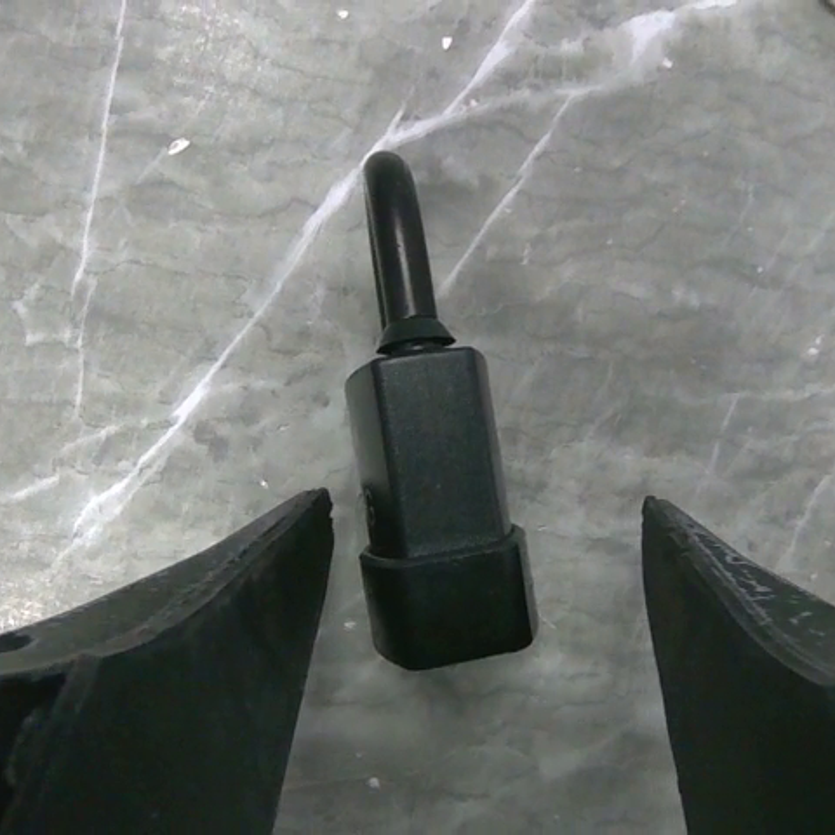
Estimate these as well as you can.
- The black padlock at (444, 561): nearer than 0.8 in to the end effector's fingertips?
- no
